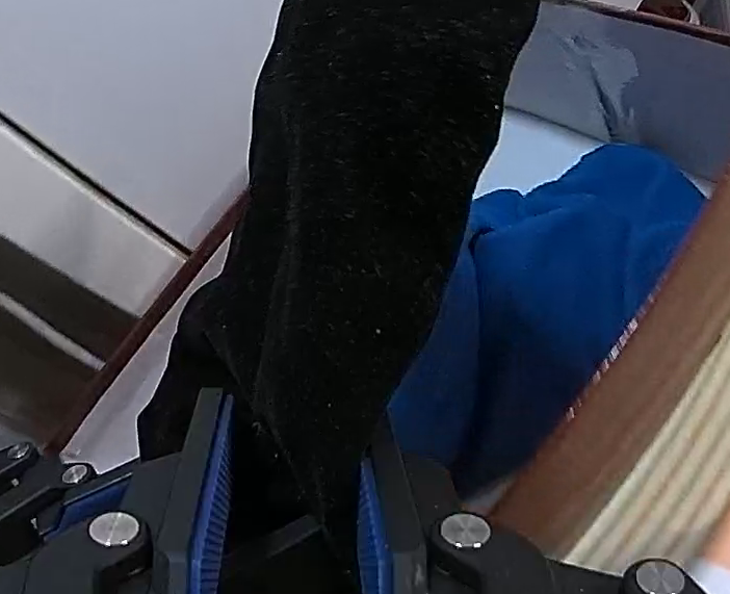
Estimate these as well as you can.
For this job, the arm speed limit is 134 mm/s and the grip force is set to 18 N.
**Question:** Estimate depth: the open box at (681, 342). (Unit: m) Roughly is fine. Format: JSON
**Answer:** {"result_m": 0.20}

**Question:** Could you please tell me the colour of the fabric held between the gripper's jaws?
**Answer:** The fabric held between the jaws is black.

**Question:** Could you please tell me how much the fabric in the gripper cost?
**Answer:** I'm sorry, but the photo can't tell me how much the fabric cost.

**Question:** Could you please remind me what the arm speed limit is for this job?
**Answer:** 134 mm/s

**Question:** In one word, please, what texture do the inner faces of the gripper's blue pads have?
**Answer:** Ridged

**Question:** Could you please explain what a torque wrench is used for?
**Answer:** A torque wrench is used to tighten nuts and bolts to a specific torque.

